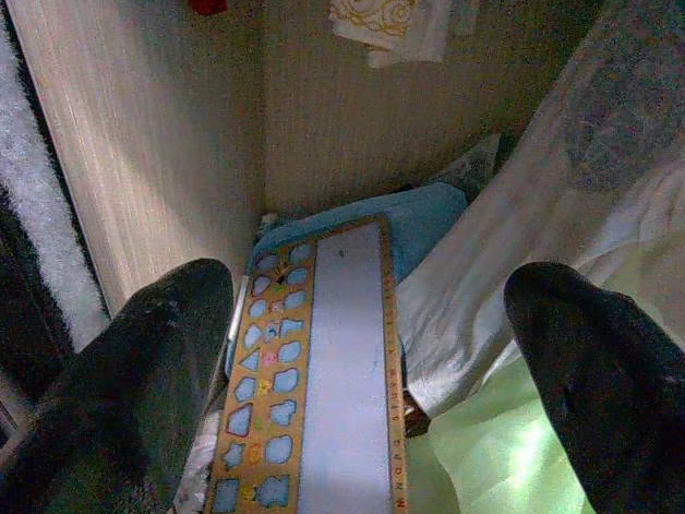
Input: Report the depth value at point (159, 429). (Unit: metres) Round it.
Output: 0.06 metres
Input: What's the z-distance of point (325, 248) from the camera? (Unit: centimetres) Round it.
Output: 61 centimetres
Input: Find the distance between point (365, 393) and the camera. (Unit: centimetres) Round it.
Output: 44 centimetres
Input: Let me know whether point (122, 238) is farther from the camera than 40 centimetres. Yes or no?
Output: No
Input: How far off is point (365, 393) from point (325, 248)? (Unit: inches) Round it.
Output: 9 inches
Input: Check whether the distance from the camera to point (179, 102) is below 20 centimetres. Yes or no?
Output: No
